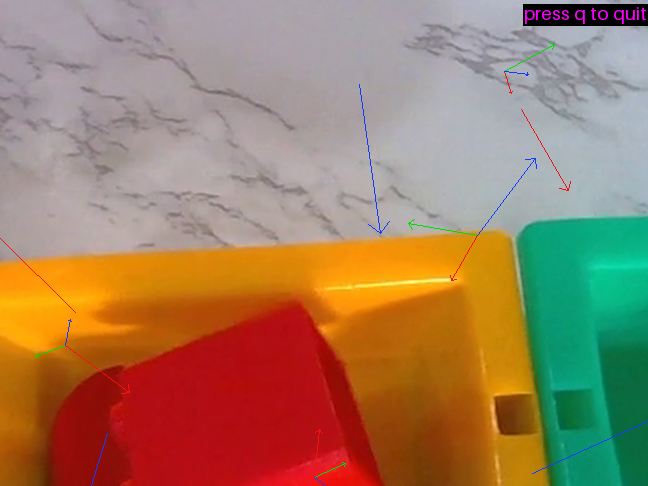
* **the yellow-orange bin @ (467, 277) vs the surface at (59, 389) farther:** The surface at (59, 389).
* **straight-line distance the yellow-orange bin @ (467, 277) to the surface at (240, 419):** 4.9 cm.
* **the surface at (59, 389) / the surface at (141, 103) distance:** 10.4 cm.
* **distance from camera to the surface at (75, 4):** 24.3 cm.
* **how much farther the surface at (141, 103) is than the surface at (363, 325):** 7.5 cm.
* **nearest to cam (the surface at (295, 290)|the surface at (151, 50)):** The surface at (295, 290).
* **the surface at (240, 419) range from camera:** 12.1 cm.
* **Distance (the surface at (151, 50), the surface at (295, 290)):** 13.9 cm.
